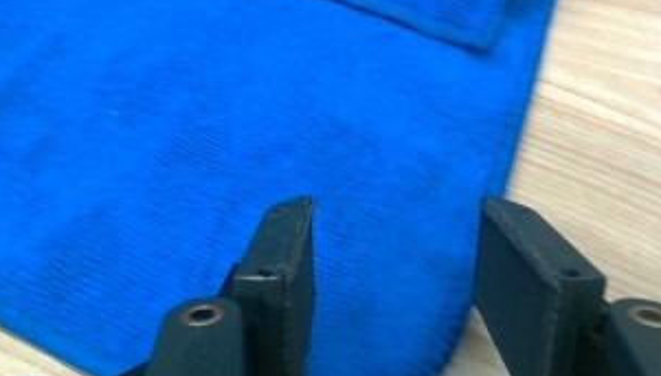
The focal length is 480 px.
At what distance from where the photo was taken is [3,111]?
17.1 cm

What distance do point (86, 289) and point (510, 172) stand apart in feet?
0.39

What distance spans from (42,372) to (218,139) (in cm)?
7.9

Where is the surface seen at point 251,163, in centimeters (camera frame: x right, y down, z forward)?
(-2.3, -0.7, 14.4)

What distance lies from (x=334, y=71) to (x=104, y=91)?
8.1 centimetres

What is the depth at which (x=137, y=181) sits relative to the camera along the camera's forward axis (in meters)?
0.15

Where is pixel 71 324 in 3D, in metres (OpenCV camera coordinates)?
(-0.064, 0.034, 0.120)

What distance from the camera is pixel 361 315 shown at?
0.330 feet

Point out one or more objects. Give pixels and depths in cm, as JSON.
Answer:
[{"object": "towel", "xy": [163, 126], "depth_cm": 15.9}]

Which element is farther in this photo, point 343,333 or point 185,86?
point 185,86

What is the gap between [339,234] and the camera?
0.12 metres

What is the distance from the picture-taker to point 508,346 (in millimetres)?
80

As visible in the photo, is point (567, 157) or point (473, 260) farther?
point (567, 157)

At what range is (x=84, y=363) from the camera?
0.11m

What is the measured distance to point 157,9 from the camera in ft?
0.63

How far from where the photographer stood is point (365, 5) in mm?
177

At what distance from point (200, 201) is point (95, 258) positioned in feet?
0.10

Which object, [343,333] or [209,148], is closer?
[343,333]
